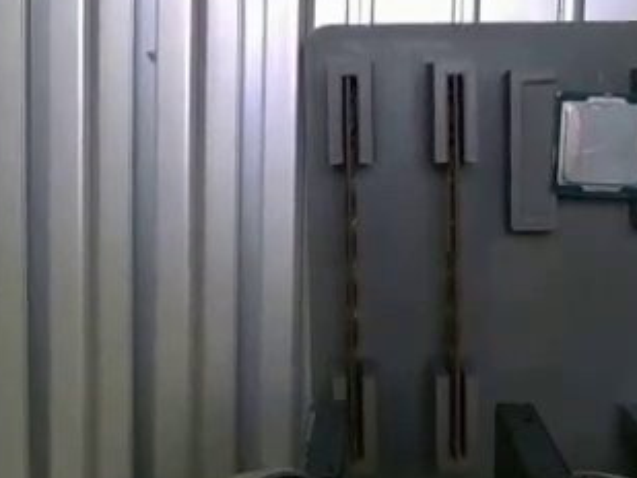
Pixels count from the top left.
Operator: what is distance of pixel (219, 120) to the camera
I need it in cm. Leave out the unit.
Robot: 30.2
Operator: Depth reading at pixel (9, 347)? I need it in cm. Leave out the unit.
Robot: 31.8
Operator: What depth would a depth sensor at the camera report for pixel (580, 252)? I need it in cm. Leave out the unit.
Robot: 29.6
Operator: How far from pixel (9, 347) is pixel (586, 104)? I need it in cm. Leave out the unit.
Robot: 23.1
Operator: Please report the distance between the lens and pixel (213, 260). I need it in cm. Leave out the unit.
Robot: 30.9
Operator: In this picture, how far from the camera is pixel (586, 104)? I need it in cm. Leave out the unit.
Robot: 27.7
